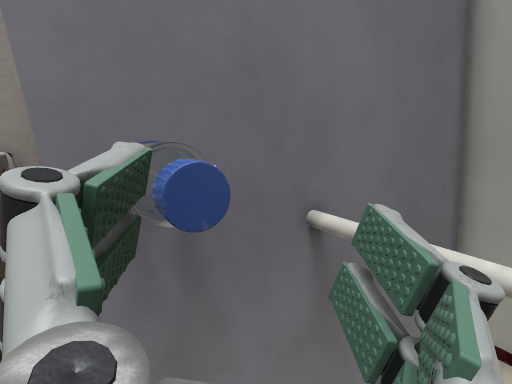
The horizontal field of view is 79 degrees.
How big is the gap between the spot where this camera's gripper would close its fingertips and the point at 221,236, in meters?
0.253

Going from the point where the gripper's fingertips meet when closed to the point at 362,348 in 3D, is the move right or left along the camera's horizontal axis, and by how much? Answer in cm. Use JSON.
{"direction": "right", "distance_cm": 4.1}

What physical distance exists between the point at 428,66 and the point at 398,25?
10.0cm

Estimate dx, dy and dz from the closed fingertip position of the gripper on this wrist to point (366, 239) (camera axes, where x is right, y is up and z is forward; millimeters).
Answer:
(48, 0, 0)

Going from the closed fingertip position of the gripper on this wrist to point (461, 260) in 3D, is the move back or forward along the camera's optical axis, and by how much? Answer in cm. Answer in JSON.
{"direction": "forward", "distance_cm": 14.1}

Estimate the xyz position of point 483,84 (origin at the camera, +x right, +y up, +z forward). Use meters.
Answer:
(0.416, 0.196, 0.571)

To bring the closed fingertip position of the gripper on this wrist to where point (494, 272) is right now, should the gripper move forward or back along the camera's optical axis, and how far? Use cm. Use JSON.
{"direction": "forward", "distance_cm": 12.0}

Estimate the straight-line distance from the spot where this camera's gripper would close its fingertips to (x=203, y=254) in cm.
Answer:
25.2

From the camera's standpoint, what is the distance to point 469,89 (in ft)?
1.942

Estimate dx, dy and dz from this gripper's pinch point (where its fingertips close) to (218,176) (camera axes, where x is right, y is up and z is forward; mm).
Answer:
(-22, 30, 80)

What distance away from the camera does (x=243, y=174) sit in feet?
1.242

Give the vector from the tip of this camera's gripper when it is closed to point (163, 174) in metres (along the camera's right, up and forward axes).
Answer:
(-0.058, 0.031, 0.076)

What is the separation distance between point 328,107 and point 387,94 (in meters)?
0.125

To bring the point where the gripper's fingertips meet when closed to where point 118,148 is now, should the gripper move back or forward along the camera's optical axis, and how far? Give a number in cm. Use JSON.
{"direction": "back", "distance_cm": 1.8}

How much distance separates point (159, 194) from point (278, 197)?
23.2 centimetres

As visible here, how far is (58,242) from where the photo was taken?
55 millimetres

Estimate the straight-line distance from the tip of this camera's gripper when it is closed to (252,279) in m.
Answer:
0.296

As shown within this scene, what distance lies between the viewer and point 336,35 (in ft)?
1.375

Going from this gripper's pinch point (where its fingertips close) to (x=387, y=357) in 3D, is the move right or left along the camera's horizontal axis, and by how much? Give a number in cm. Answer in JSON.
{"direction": "right", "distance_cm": 4.6}

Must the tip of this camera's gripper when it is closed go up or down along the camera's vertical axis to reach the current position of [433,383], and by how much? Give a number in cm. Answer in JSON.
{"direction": "down", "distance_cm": 1.8}
